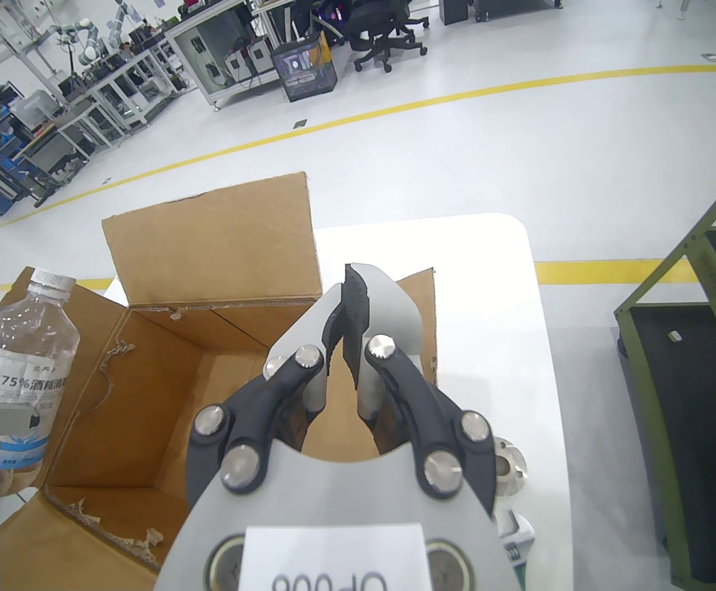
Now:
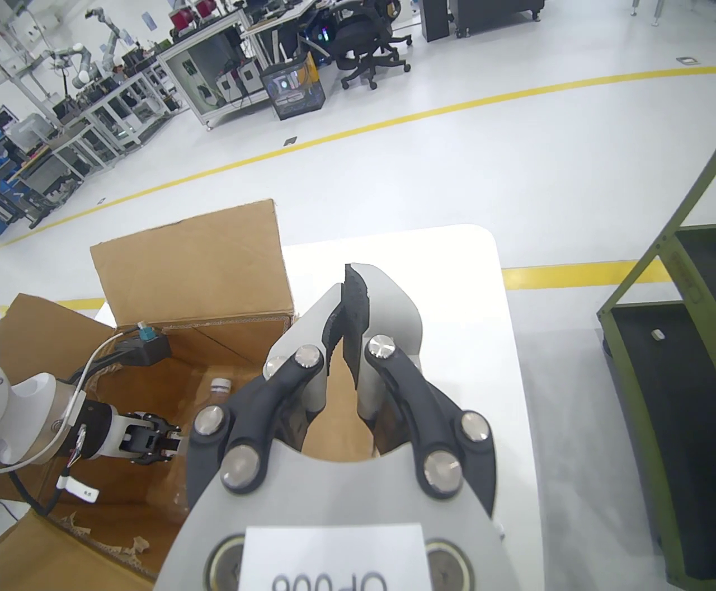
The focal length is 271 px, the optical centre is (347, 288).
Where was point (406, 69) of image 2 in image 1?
[422, 52]
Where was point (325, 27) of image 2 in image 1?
[339, 6]
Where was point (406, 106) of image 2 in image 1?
[421, 91]
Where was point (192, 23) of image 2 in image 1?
[201, 0]
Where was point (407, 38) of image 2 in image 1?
[424, 20]
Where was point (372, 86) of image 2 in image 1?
[387, 69]
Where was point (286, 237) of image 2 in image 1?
hidden
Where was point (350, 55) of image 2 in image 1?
[364, 35]
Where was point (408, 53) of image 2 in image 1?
[424, 36]
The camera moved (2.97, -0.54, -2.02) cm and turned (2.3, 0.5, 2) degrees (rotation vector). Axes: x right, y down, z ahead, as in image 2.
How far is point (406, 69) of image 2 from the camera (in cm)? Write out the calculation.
Match in image 1: (422, 52)
Lens distortion: too large to triangulate
Depth ≈ 236.1 cm
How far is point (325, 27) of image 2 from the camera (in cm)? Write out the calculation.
Match in image 1: (339, 6)
Lens distortion: too large to triangulate
Depth ≈ 285.9 cm
